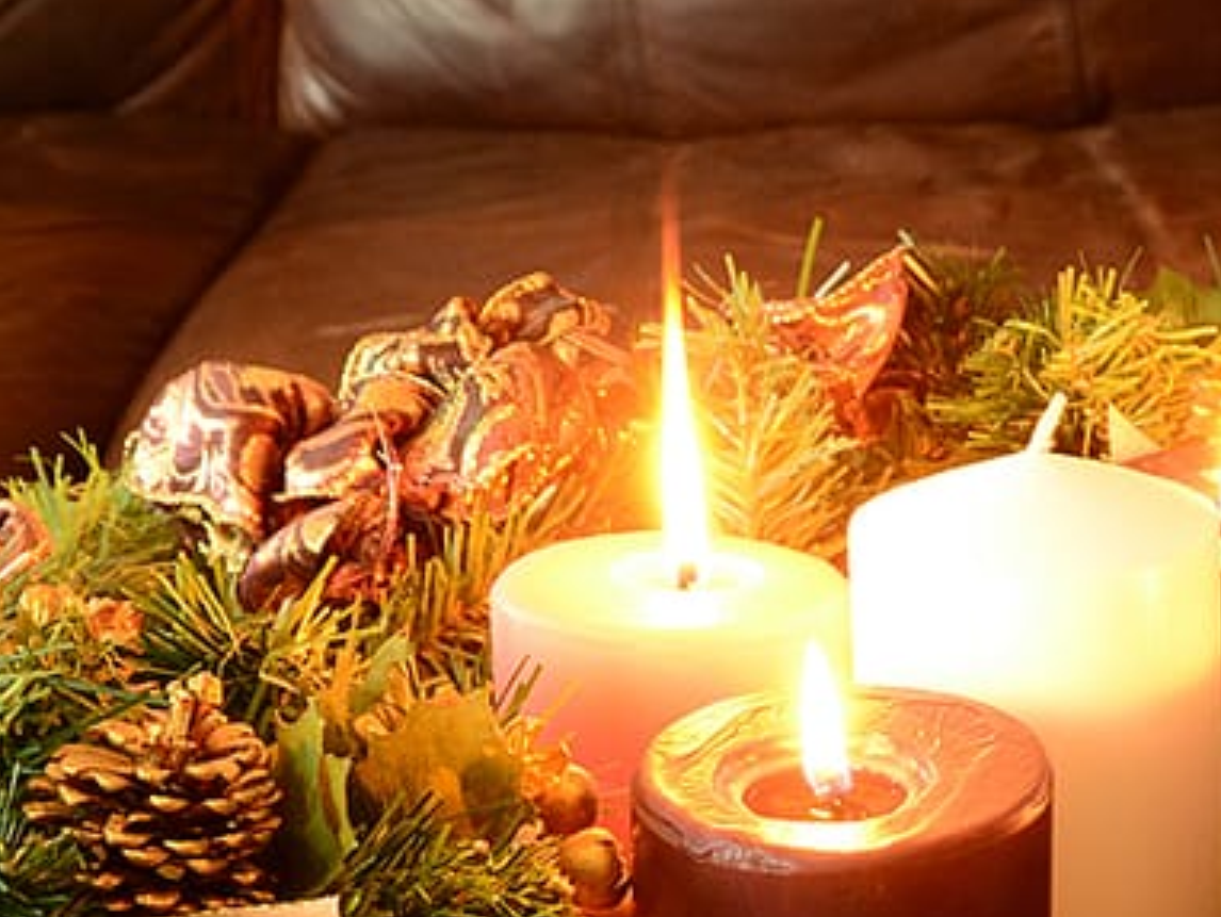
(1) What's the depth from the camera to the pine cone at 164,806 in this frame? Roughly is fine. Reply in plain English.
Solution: The pine cone at 164,806 sits 90 cm from the camera.
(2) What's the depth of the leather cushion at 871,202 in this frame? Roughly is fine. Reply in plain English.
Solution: The leather cushion at 871,202 sits 204 cm from the camera.
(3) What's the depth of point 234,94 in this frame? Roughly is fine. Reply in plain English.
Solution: Point 234,94 sits 225 cm from the camera.
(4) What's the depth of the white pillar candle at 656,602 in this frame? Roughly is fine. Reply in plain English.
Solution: The white pillar candle at 656,602 sits 104 cm from the camera.
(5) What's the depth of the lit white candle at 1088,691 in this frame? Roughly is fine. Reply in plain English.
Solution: The lit white candle at 1088,691 sits 98 cm from the camera.
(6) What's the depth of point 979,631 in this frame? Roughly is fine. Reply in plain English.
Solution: Point 979,631 sits 99 cm from the camera.
